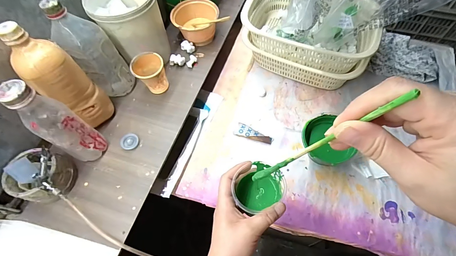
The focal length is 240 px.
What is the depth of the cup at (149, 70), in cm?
53.5
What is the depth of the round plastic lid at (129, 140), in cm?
49.7
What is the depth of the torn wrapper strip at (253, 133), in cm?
56.6
